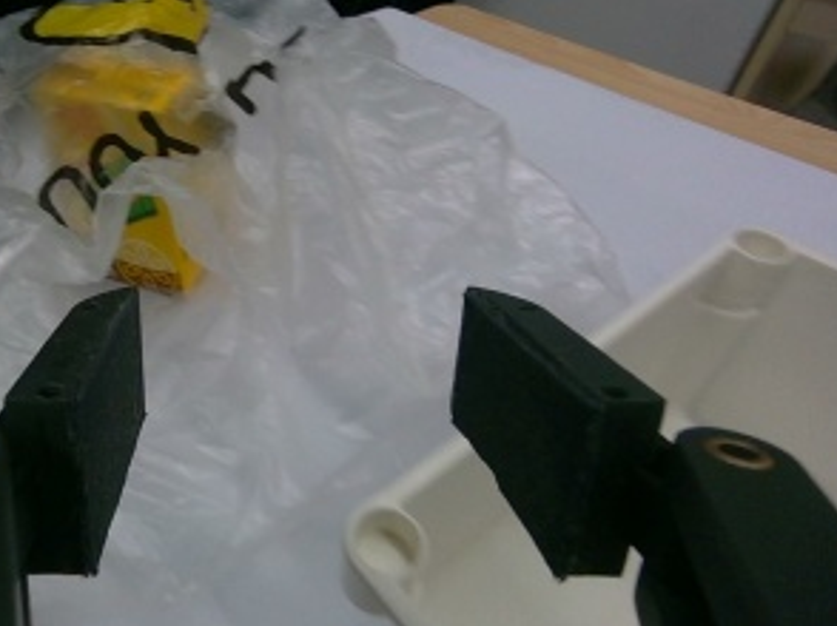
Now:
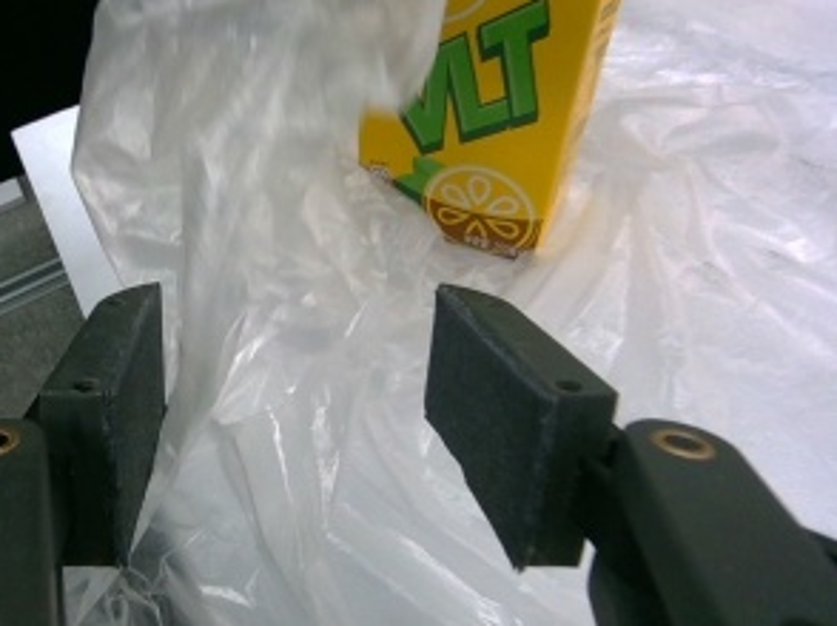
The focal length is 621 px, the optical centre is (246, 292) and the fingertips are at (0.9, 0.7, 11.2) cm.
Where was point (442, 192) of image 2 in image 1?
[122, 254]
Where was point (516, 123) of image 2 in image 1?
[149, 215]
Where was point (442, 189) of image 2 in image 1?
[122, 253]
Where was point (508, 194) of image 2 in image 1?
[157, 257]
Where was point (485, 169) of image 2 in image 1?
[142, 241]
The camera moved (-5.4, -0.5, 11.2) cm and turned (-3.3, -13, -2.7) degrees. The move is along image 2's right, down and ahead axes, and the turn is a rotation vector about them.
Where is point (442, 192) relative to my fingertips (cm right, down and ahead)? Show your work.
Match in image 1: (122, 254)
Lens distortion: small
Corrected for the turn = (122, 254) rotated by (3.3, 13, 2.7) degrees = (267, 216)
Disparity in x = 267 − 442 = -175 px
Pixels from centre = 267 − 246 = 21 px
Depth = (focal length × move right − pixels from centre × move ahead) / disparity = (621 × (-5.4) − 21 × 11.2) / (-175) = (-3353.4 − 235.2) / (-175) = -3588.6 / (-175) = 20.5 cm
Right of the camera = (x − centre x) × depth / focal length = (442 − 246) × 20.5 / 621 = 6.5 cm
Down from the camera = (y − centre y) × depth / focal length = (192 − 292) × 20.5 / 621 = -3.3 cm
From the fingertips = (right, down, depth) − fingertips = (6.5, -3.3, 20.5) − (0.9, 0.7, 11.2) = (5.6, -4.0, 9.3) cm
If I closed now, would that point be between the fingertips? no
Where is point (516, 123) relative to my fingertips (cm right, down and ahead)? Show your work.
Match in image 1: (149, 215)
Lens distortion: small
Corrected for the turn = (149, 215) rotated by (3.3, 13, 2.7) degrees = (295, 178)
Disparity in x = 295 − 516 = -221 px
Pixels from centre = 295 − 246 = 49 px
Depth = (focal length × move right − pixels from centre × move ahead) / disparity = (621 × (-5.4) − 49 × 11.2) / (-221) = (-3353.4 − 548.8) / (-221) = -3902.2 / (-221) = 17.7 cm
Right of the camera = (x − centre x) × depth / focal length = (516 − 246) × 17.7 / 621 = 7.7 cm
Down from the camera = (y − centre y) × depth / focal length = (123 − 292) × 17.7 / 621 = -4.8 cm
From the fingertips = (right, down, depth) − fingertips = (7.7, -4.8, 17.7) − (0.9, 0.7, 11.2) = (6.8, -5.5, 6.5) cm
If I closed now, would that point be between the fingertips? no
